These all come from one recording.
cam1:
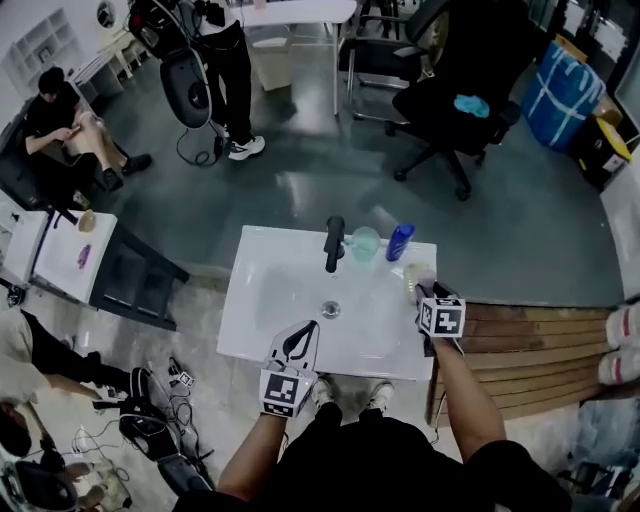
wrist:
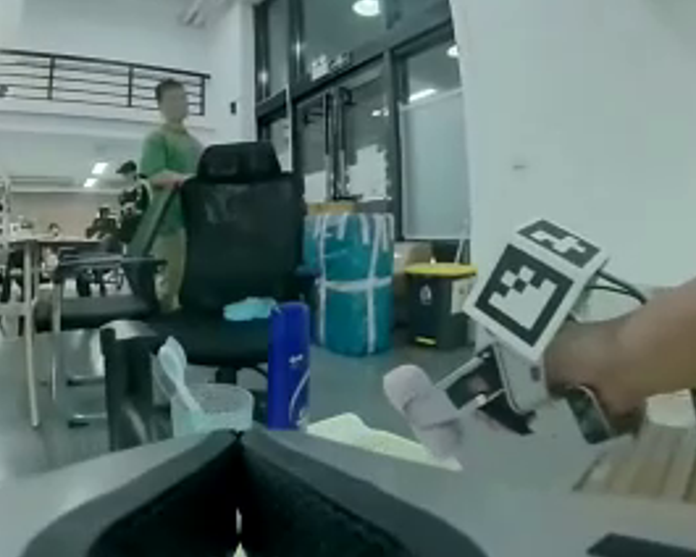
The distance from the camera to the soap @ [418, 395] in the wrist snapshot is 37 cm.
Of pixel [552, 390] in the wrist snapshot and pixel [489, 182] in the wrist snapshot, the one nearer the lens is pixel [552, 390] in the wrist snapshot.
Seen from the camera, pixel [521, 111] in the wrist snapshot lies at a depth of 242 cm.
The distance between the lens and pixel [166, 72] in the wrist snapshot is 489 cm.
